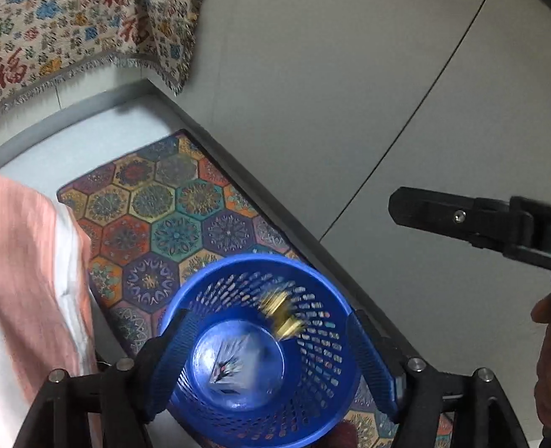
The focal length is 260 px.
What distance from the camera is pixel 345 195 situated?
467 millimetres

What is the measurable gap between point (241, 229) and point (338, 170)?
0.31 meters

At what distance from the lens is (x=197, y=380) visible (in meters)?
0.40

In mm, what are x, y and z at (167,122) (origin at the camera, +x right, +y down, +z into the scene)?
(-383, -370, 820)

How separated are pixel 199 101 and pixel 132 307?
54.8cm

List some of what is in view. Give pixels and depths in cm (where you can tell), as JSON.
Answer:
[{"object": "clear plastic box", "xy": [233, 366]}, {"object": "blue mesh wastebasket", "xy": [262, 355]}, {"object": "gold foil wrapper", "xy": [285, 315], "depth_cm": 44.9}]

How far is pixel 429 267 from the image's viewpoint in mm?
398

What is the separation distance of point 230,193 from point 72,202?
0.46m

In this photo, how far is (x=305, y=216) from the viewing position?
1.888ft

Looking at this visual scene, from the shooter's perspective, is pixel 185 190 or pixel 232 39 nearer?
pixel 232 39

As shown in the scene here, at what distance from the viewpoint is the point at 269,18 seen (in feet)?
1.19

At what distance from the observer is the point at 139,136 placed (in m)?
0.75

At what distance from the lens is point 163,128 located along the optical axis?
79.6 cm

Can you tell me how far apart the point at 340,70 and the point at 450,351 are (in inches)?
23.56

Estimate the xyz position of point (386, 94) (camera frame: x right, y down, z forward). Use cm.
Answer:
(15.9, -18.7, 31.4)

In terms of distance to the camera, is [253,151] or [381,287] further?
[253,151]

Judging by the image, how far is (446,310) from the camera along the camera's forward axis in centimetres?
40.4

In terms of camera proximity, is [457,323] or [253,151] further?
[253,151]
